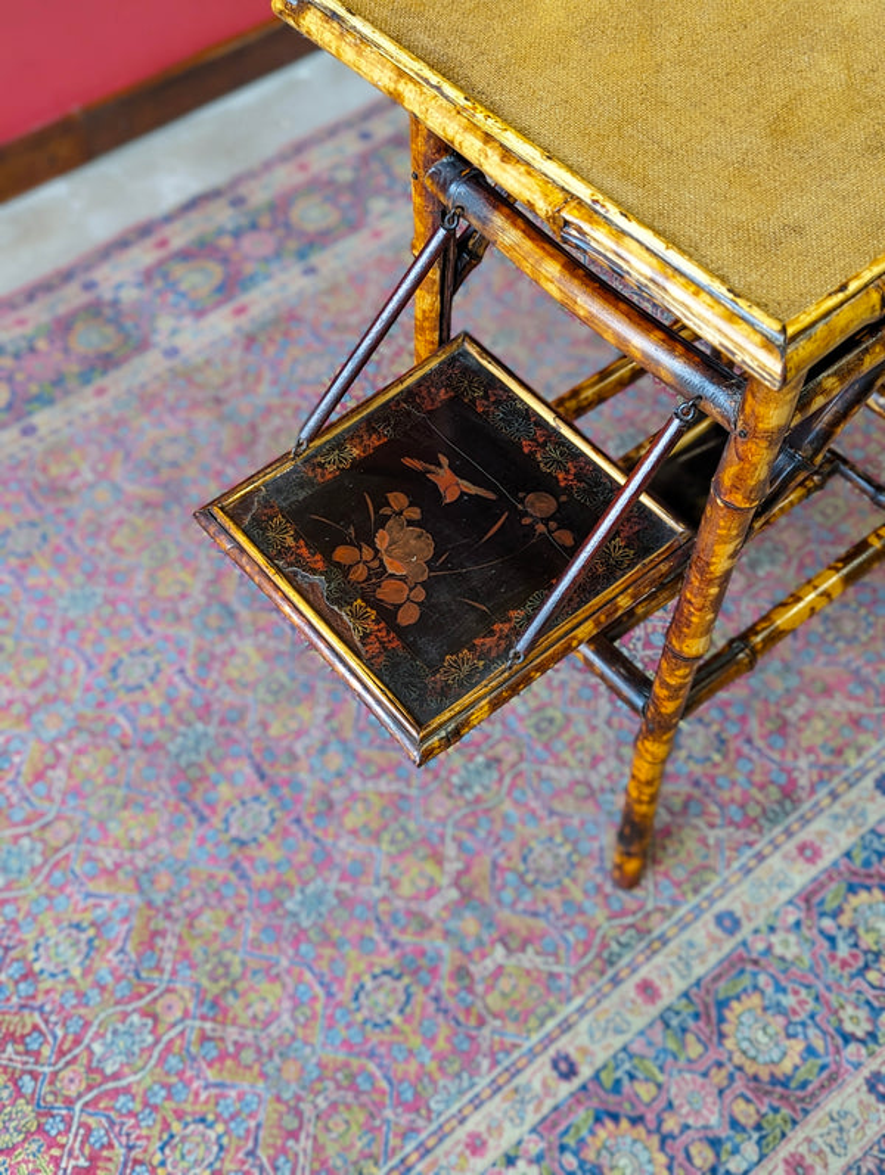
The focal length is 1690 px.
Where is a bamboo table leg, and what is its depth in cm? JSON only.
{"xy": [702, 605], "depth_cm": 162.8}
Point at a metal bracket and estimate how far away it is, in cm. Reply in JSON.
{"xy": [609, 521], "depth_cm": 154.9}
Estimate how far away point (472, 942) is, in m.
2.168
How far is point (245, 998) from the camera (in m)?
2.131
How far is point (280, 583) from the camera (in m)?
1.649
